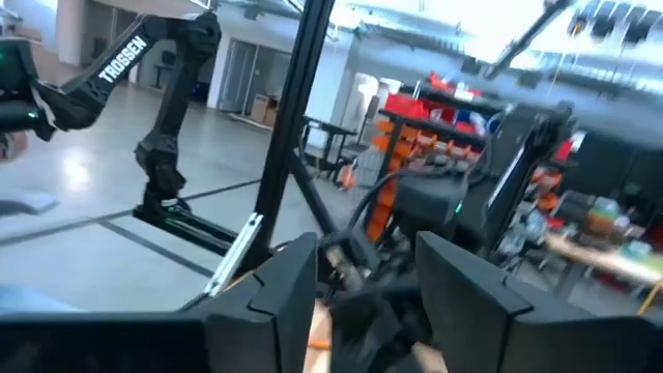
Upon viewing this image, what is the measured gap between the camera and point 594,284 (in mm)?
3729

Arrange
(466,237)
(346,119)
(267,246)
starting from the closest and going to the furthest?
(466,237), (267,246), (346,119)

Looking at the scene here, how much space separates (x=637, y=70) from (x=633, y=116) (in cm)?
57.2

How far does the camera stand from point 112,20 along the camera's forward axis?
4692 mm

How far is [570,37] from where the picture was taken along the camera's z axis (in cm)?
370.6

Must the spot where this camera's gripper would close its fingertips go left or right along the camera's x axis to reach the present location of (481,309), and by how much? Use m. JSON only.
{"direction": "right", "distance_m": 0.019}

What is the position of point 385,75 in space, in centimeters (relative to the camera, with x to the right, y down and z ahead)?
(76.3, -162.4, 480.8)

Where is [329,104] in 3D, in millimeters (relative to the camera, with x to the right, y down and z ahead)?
(-43, -1272, 5078)

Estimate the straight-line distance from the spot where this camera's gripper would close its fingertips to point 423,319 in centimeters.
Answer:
19.6

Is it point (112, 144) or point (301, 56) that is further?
point (112, 144)

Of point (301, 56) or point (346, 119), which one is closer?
point (301, 56)

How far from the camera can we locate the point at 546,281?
3.370 m

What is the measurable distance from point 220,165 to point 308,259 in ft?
13.798

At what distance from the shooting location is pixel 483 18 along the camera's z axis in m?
3.903

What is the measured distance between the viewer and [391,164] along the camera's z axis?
8.095 feet

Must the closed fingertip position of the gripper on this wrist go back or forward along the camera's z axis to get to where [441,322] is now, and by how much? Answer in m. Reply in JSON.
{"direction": "back", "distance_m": 0.023}

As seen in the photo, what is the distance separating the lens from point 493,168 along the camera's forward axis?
1.335 ft

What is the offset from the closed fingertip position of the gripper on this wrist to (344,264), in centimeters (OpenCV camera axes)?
(-0.1, 4.4, 16.4)

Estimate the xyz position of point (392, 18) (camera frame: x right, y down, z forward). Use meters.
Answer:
(0.813, -2.332, 4.571)

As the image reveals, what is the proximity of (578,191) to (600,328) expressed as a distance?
4.724 m

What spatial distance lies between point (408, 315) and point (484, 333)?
22.0 cm

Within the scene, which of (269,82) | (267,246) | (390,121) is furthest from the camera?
(269,82)

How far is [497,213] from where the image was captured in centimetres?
39.8

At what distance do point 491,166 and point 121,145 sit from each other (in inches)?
173.28

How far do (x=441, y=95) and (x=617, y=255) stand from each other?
80.96 inches

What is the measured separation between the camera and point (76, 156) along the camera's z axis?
3232mm

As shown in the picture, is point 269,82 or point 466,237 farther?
point 269,82
